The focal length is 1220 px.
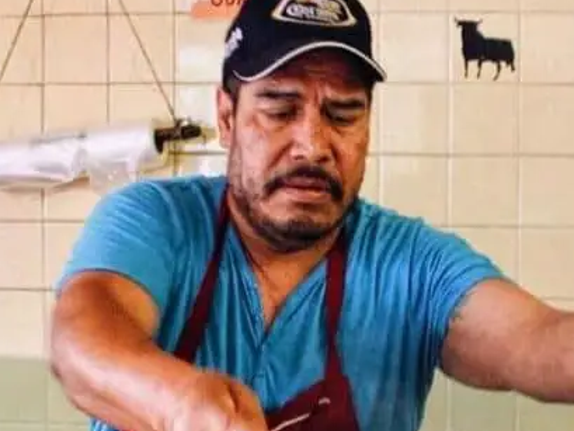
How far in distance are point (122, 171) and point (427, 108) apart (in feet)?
2.11

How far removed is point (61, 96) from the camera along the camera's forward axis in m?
2.65

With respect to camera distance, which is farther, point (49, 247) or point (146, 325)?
point (49, 247)

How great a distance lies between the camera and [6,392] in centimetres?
267

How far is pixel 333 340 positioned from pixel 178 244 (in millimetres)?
258

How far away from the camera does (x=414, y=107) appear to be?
2.52 metres

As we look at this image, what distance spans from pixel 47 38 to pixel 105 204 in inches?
39.6

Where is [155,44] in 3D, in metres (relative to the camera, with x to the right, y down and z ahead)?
(-0.28, -0.36, 2.61)

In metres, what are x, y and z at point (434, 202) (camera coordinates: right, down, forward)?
(0.30, -0.03, 2.52)

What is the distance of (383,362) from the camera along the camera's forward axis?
1.78 meters

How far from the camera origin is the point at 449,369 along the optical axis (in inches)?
72.0

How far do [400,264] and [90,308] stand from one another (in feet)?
1.75

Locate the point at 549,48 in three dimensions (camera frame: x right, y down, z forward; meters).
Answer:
(0.53, -0.34, 2.48)

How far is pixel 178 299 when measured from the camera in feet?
5.65

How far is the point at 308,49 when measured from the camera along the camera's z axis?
169cm

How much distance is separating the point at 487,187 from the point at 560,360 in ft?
2.95

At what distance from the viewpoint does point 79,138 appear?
257cm

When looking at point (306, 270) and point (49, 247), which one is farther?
point (49, 247)

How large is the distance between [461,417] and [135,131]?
0.89 metres

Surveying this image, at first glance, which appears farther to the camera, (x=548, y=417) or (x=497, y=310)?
(x=548, y=417)

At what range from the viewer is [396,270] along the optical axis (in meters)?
1.80
